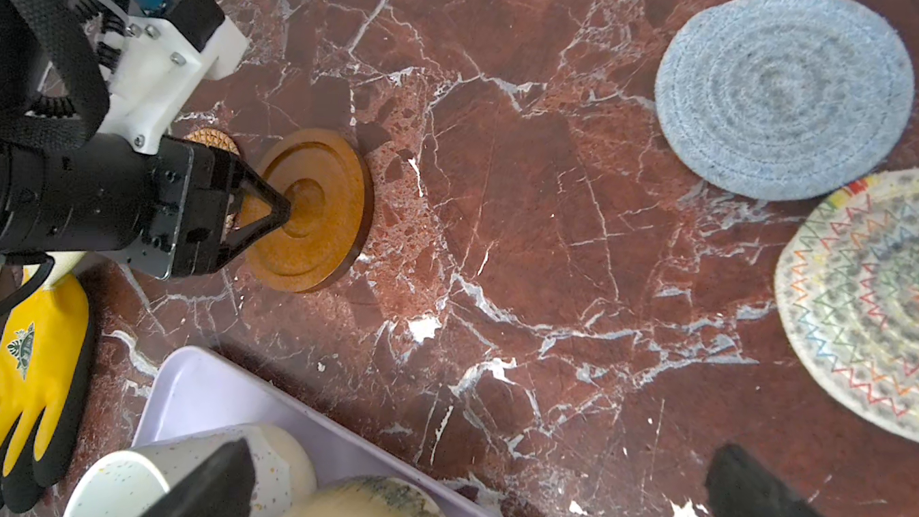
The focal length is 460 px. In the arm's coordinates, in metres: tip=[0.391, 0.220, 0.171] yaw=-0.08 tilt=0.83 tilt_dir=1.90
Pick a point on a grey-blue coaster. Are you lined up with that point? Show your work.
Grey-blue coaster: pixel (784, 85)
Going straight down, the gripper lands at: (591, 389)
Gap right in the image ≈ 0.104 m
Gap up in the image ≈ 0.136 m
Image right, in the arm's axes = (cos(yaw), sin(yaw)) = (cos(-0.08), sin(-0.08)) = (0.997, -0.080)
Image up, in the arm's axes = (-sin(yaw), cos(yaw)) = (0.080, 0.997)
Move = gap right × image right + gap up × image up = 0.104 × (0.997, -0.080) + 0.136 × (0.080, 0.997) = (0.115, 0.127) m
New position = tip + move = (0.391, 0.220) + (0.115, 0.127) = (0.506, 0.347) m
Distance to move = √(0.115² + 0.127²) = 0.171 m
Lined up (within 0.02 m)? 0.171 ≥ 0.02, so no
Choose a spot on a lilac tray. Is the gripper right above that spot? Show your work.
Lilac tray: pixel (206, 395)
Going straight down, the gripper lands at: (591, 389)
Gap right in the image ≈ -0.269 m
Gap up in the image ≈ -0.012 m
Image right, in the arm's axes = (cos(yaw), sin(yaw)) = (cos(-0.08), sin(-0.08)) = (0.997, -0.080)
Image up, in the arm's axes = (-sin(yaw), cos(yaw)) = (0.080, 0.997)
Move = gap right × image right + gap up × image up = -0.269 × (0.997, -0.080) + (-0.012) × (0.080, 0.997) = (-0.269, 0.010) m
New position = tip + move = (0.391, 0.220) + (-0.269, 0.010) = (0.122, 0.230) m
Distance to move = √((-0.269)² + 0.010²) = 0.269 m
Lined up (within 0.02 m)? 0.269 ≥ 0.02, so no
